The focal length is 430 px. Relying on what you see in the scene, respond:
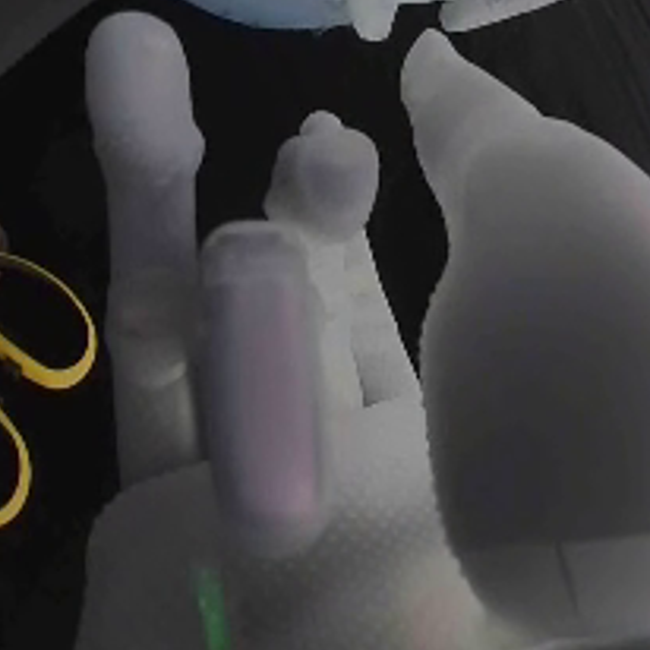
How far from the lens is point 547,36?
3.111 ft

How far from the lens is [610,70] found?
1.094 meters

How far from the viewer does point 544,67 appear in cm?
93.6

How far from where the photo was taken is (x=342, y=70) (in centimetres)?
67.9

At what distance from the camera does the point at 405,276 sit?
2.379 ft

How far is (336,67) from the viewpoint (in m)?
0.674

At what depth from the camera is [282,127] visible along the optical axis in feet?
2.071
